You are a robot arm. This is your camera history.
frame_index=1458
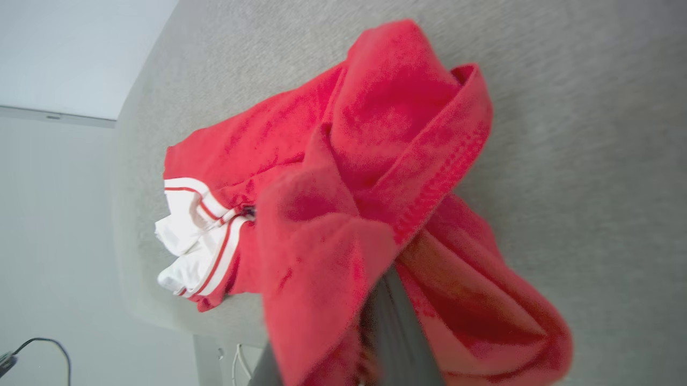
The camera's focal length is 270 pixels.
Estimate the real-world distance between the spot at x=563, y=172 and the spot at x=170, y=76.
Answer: 43.8 cm
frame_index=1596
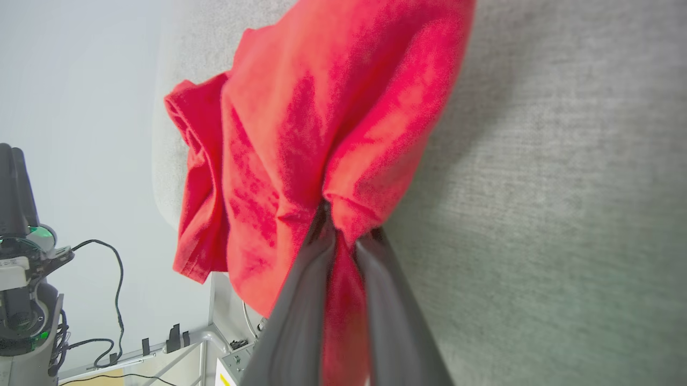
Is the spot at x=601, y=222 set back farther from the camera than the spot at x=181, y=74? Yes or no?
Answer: no
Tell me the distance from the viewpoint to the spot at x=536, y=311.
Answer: 8.9 cm
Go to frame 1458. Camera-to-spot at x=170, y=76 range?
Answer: 35.3 cm
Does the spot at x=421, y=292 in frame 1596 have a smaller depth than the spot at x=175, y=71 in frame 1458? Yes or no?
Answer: yes
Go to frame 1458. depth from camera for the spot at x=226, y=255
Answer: 24.5 cm
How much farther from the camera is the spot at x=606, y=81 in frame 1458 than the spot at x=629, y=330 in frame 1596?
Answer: 3.4 cm
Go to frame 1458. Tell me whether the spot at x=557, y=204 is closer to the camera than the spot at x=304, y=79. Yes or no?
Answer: yes
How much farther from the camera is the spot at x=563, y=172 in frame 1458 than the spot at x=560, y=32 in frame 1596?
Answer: 3.9 cm
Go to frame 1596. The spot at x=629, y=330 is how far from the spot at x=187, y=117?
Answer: 20.5 cm
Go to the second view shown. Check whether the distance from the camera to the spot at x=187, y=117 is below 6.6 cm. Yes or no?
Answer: no
